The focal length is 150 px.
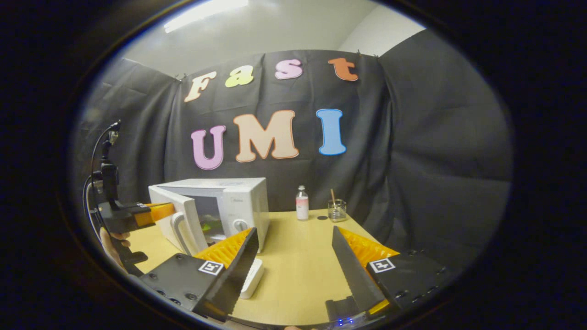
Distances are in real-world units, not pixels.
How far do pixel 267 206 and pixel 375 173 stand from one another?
2.248 ft

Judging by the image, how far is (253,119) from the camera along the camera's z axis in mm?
824

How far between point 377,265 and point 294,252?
432 millimetres

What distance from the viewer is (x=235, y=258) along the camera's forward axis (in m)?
0.081

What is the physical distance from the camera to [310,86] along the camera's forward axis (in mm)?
830

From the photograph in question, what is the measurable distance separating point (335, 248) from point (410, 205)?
860 millimetres

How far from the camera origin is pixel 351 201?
2.816 ft

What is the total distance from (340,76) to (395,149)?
68.4cm

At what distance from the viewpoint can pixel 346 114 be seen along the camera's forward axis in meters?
0.825

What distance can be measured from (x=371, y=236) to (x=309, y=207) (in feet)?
1.494

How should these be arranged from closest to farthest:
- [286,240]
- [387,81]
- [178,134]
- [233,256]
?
[233,256]
[286,240]
[387,81]
[178,134]

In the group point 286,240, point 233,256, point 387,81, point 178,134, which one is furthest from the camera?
point 178,134

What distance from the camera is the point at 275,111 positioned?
0.833m

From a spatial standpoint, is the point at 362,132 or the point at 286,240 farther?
the point at 362,132

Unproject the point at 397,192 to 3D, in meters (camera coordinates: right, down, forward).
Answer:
(0.671, 0.181, 0.769)

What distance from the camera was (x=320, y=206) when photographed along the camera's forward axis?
0.861 m

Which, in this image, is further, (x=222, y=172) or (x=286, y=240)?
(x=222, y=172)

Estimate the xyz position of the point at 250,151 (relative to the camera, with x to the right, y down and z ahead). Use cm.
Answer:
(-25.4, -11.3, 82.8)

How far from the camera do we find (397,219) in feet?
2.449

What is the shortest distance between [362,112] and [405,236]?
3.174 ft

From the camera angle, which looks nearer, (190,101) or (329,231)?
(329,231)

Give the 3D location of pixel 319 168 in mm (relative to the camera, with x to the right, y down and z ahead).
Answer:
(150, 3, 844)

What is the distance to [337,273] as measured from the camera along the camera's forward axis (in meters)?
0.275
